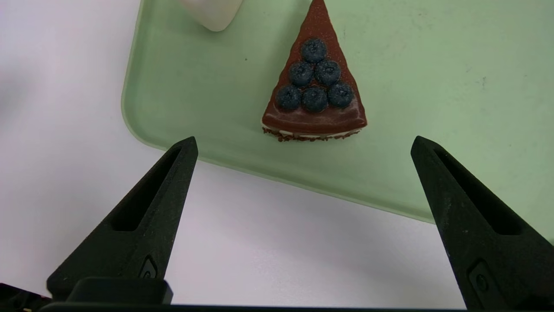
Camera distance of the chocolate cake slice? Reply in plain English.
It's roughly 6.8 in from the lens.
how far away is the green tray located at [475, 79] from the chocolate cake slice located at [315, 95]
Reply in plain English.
Estimated: 5.2 in.
